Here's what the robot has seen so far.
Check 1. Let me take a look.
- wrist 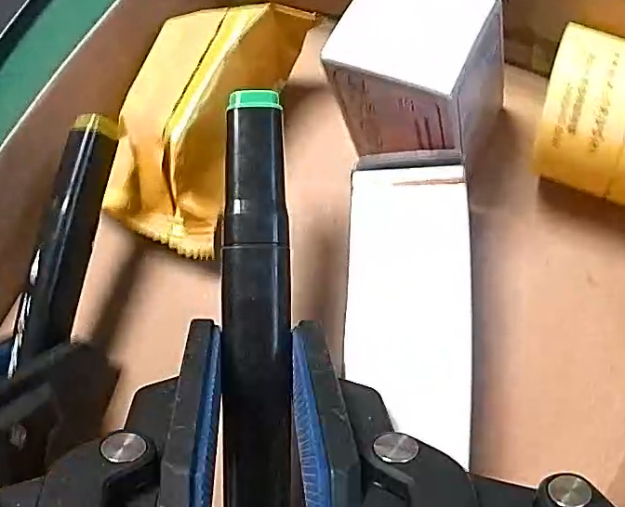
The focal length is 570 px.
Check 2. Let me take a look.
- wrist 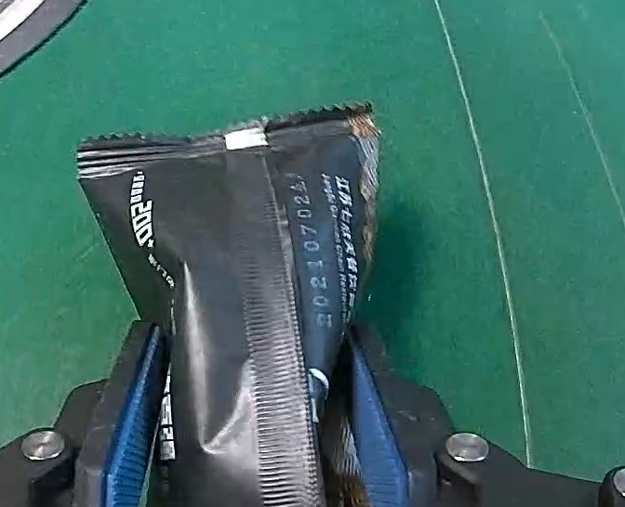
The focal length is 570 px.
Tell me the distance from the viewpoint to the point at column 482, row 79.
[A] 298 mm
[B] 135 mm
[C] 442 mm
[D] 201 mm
[D] 201 mm

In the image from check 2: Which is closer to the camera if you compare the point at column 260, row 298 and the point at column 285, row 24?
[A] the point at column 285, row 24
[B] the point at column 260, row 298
[B] the point at column 260, row 298

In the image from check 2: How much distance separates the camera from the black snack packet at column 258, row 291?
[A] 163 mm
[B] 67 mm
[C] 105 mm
[C] 105 mm

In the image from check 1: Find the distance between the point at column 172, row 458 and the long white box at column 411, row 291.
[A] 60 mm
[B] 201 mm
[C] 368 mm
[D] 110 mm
[A] 60 mm

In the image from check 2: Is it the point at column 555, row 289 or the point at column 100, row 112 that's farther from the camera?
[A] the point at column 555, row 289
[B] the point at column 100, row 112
[B] the point at column 100, row 112

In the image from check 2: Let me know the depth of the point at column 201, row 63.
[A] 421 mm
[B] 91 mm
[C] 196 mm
[C] 196 mm

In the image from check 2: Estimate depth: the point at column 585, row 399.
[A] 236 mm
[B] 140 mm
[B] 140 mm

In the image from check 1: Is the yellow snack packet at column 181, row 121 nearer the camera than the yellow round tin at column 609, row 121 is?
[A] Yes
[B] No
[B] No

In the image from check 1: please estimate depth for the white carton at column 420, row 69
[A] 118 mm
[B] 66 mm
[A] 118 mm

